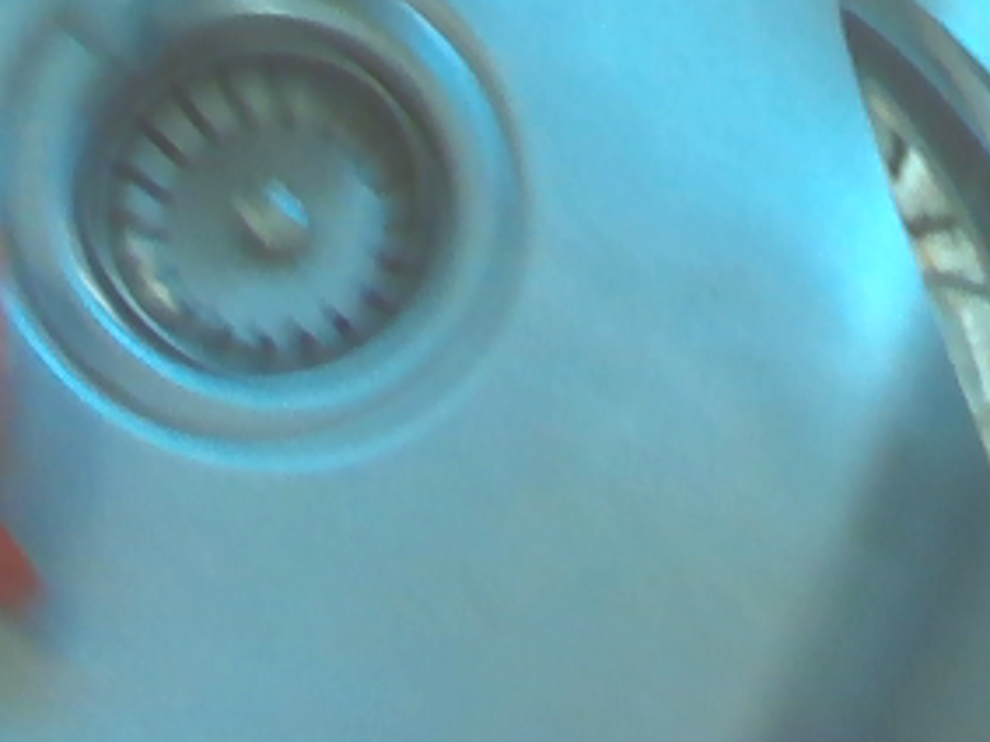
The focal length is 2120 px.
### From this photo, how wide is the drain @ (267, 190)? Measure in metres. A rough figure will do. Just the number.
0.08

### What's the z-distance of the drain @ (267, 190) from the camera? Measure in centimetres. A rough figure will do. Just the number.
49

